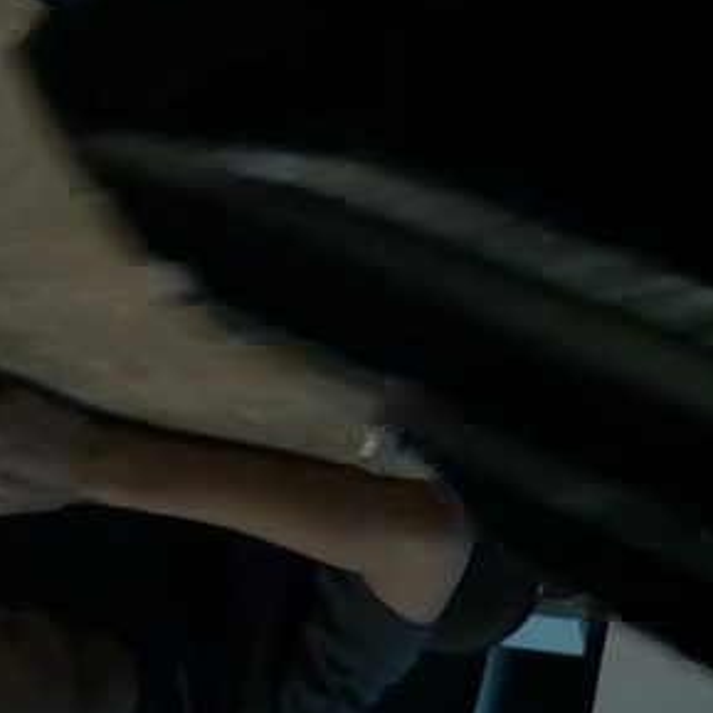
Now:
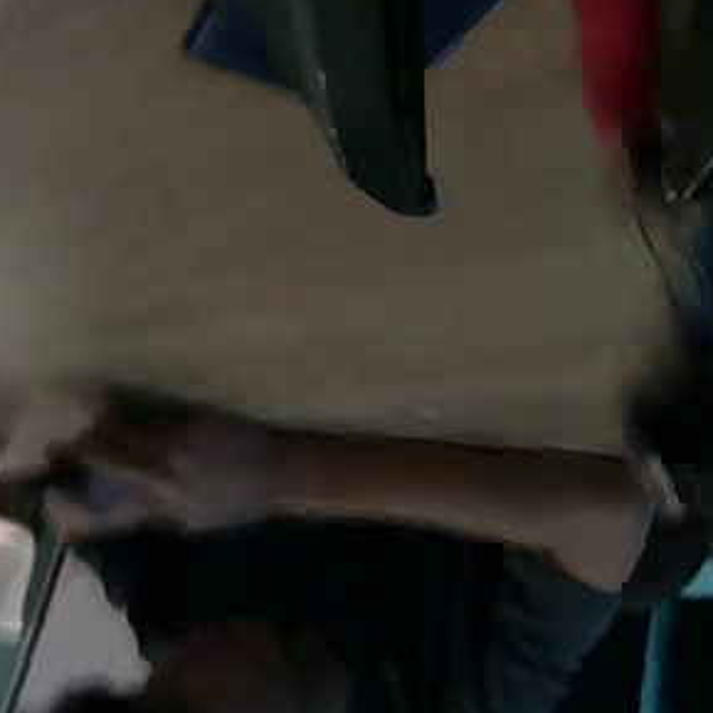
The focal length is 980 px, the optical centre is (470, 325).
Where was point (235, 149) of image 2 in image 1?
hidden
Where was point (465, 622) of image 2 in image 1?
[270, 642]
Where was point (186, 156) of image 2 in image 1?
[6, 97]
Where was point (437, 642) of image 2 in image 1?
[239, 659]
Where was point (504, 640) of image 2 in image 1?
[307, 664]
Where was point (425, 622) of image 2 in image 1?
[230, 638]
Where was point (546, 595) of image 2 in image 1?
[355, 622]
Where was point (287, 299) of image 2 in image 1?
[110, 271]
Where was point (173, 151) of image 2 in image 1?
out of view
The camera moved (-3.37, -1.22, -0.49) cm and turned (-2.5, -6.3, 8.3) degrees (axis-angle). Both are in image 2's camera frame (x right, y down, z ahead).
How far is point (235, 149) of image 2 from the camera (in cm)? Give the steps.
Match in image 1: hidden, so can't triangulate
Depth by eye ≈ 36.7 cm
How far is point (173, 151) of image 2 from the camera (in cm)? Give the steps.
Match in image 1: out of view, so can't triangulate
Depth by eye ≈ 37.6 cm
